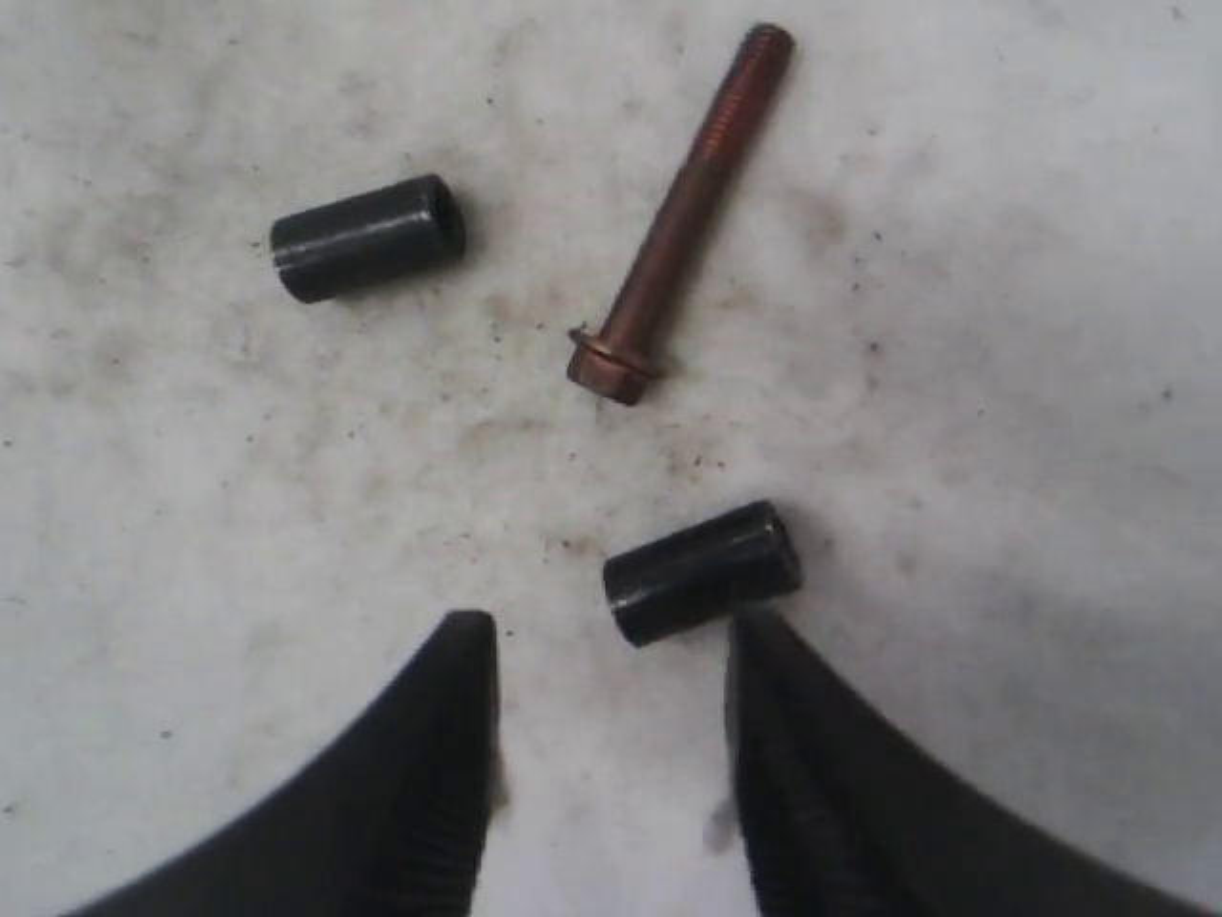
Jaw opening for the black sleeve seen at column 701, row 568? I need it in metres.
About 0.017 m.
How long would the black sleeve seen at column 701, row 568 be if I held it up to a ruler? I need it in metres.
About 0.036 m.
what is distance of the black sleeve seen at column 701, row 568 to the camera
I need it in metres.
About 0.170 m.
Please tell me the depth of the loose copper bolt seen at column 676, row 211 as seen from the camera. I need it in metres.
About 0.173 m.
